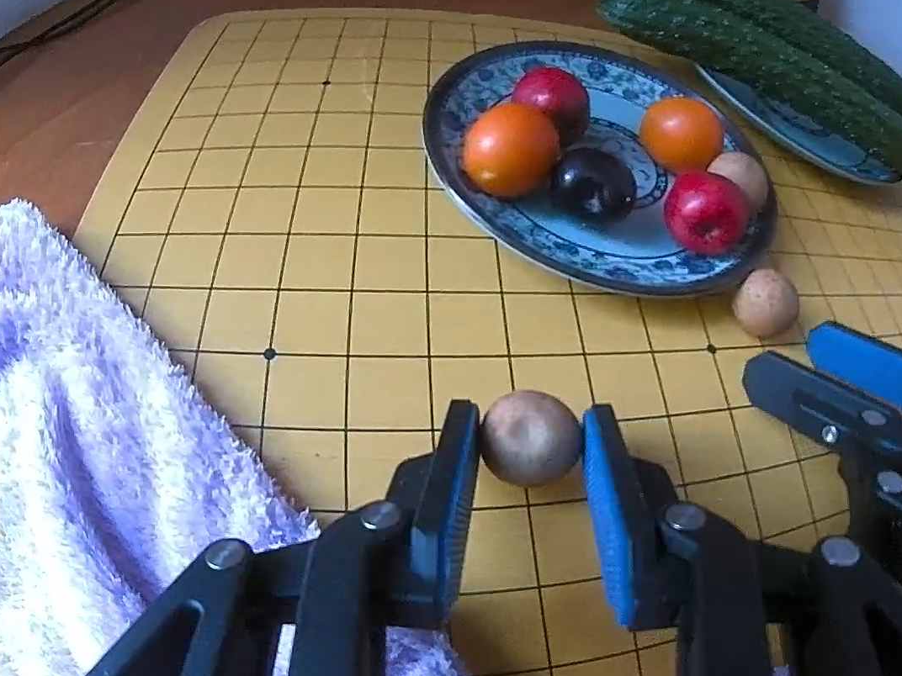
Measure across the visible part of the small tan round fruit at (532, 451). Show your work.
Physical size ≈ 2.2 cm
Edge pixels: (532, 391), (532, 486)
Apparent size = 486 − 391 = 95 px
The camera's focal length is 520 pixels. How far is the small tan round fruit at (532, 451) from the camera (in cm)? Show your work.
Depth = focal length × physical size / apparent size = 520 × 2.2 / 95 = 12.0 cm
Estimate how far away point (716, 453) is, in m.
0.146
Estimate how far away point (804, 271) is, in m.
0.203
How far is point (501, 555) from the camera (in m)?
0.118
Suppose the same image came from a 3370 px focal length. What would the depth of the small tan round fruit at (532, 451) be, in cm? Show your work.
Depth = focal length × physical size / apparent size = 3370 × 2.2 / 95 = 78.0 cm
